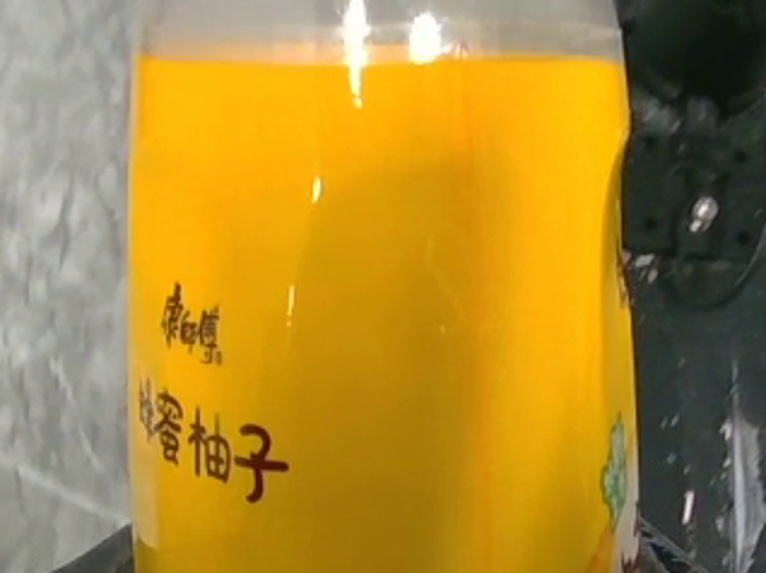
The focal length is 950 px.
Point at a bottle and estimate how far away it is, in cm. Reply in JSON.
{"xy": [381, 388], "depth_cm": 7.6}
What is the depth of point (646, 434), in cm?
36.4
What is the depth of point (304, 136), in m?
0.072
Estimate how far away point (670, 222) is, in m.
0.386
